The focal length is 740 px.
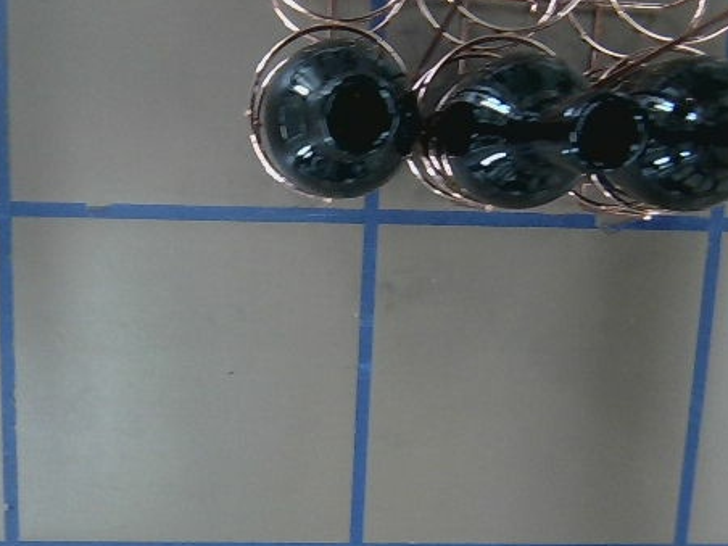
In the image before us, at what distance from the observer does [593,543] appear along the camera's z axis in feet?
1.770

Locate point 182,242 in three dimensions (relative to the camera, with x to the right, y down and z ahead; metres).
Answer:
(-0.121, -0.020, 0.493)

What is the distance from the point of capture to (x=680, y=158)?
33.6cm

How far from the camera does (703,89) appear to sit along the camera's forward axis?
33.5 cm

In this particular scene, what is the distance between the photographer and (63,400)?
1.639ft

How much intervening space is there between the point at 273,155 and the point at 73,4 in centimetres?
22.4

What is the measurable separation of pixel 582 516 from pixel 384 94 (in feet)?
1.325

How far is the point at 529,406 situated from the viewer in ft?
1.718

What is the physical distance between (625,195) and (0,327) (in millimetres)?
399

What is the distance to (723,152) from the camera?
310 mm

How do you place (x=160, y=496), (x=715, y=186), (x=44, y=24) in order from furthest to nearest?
(x=160, y=496), (x=44, y=24), (x=715, y=186)

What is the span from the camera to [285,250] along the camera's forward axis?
19.63 inches

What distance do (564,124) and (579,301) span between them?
275 mm

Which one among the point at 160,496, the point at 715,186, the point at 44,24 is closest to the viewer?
the point at 715,186

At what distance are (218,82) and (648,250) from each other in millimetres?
309

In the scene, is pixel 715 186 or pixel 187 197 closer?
pixel 715 186

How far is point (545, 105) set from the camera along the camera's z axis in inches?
13.13

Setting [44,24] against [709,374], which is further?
[709,374]

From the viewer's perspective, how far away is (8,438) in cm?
50.0

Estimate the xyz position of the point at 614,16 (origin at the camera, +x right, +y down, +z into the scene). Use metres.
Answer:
(0.163, -0.167, 0.497)

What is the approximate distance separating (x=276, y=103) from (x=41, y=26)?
23.3 centimetres

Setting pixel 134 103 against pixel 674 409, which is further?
pixel 674 409

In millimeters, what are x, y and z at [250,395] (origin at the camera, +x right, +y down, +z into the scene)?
(-78, 85, 508)
